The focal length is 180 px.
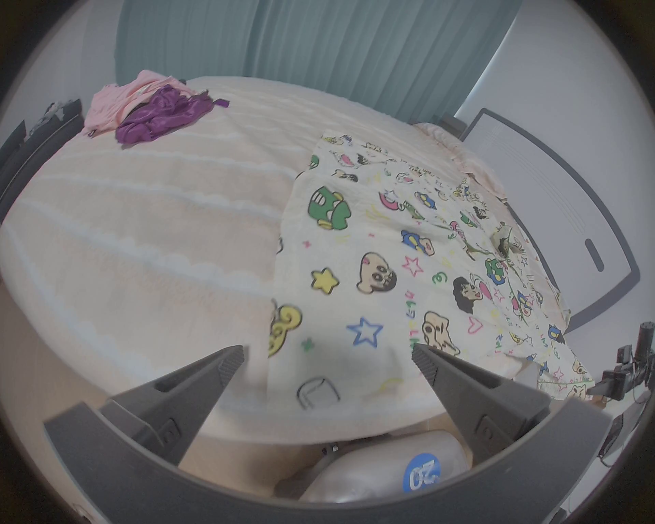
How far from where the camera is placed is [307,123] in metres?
0.348

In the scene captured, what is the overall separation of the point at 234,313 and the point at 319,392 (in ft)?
0.251

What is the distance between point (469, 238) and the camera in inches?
10.68

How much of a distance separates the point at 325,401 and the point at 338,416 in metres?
0.015

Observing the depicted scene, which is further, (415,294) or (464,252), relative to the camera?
(464,252)

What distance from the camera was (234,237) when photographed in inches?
5.48

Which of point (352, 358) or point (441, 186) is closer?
point (352, 358)

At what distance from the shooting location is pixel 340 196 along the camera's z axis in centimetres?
20.1

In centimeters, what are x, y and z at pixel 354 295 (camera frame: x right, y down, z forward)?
(2.3, 2.7, 13.9)

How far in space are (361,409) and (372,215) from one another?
0.609 ft

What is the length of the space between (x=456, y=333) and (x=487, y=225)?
0.372 meters

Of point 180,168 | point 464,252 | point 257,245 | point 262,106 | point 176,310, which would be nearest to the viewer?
point 176,310

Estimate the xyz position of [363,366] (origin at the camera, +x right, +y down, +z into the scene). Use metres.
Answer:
(0.026, 0.074, 0.113)

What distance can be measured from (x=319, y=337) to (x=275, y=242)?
8.4 centimetres

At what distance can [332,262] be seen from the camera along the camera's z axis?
14.7cm

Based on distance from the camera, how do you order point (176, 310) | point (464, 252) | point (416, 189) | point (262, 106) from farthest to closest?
point (262, 106)
point (416, 189)
point (464, 252)
point (176, 310)

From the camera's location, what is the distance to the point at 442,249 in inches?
7.99

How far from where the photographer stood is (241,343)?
0.331 ft

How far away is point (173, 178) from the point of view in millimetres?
156

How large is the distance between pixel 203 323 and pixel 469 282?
0.914 ft

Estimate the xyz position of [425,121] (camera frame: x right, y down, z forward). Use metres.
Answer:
(0.928, -1.325, 1.256)

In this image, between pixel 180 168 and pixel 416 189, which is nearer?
pixel 180 168

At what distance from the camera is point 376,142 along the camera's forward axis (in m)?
0.405
